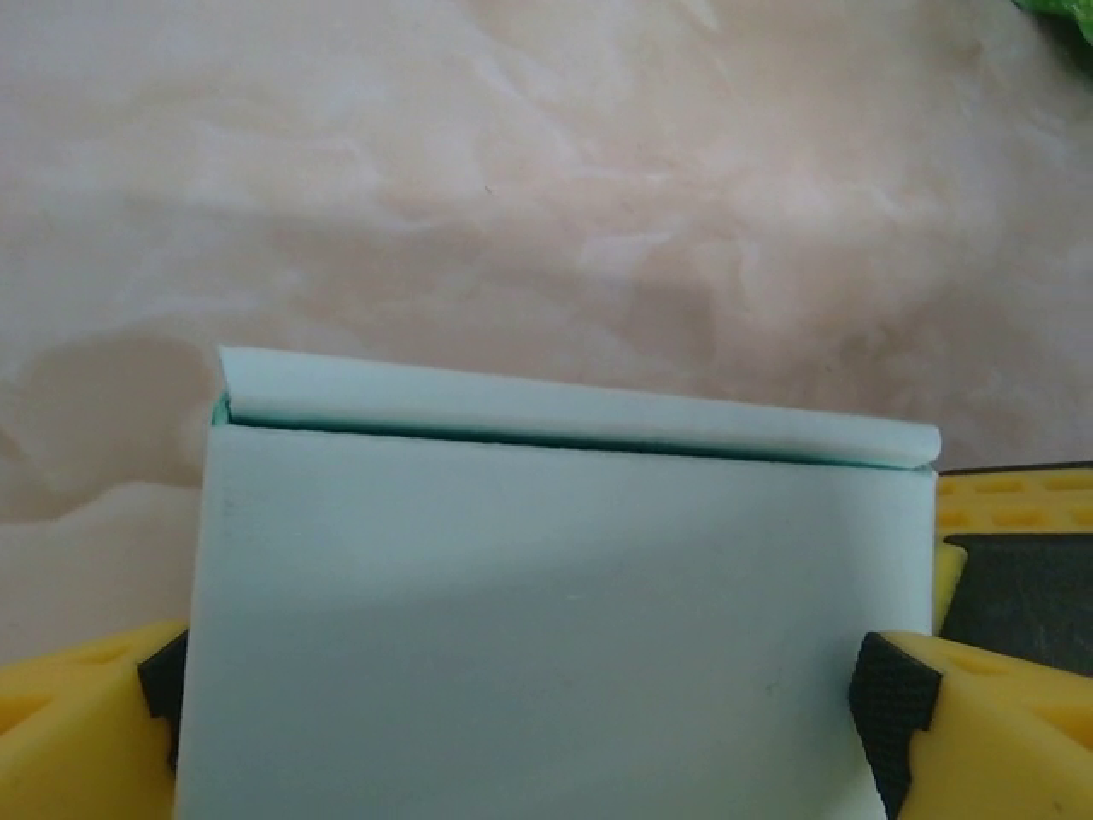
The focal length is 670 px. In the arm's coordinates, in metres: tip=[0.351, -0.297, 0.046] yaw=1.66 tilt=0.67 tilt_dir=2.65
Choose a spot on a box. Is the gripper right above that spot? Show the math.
Box: at (487, 597)
Going straight down, the gripper lands at: (540, 660)
Offset right in the picture ≈ -0.014 m
Offset up in the picture ≈ 0.013 m
Picture right, in the arm's axes = (cos(yaw), sin(yaw)) = (cos(1.66), sin(1.66)) = (-0.089, 0.996)
Picture up, in the arm's axes = (-sin(yaw), cos(yaw)) = (-0.996, -0.089)
Move = offset right × picture right + offset up × picture up = -0.014 × (-0.089, 0.996) + 0.013 × (-0.996, -0.089) = (-0.012, -0.015) m
Goal = tip + move = (0.351, -0.297) + (-0.012, -0.015) = (0.339, -0.312) m
Distance to move = √((-0.012)² + (-0.015)²) = 0.019 m
Lined up (within 0.02 m)? 0.019 < 0.02, so yes
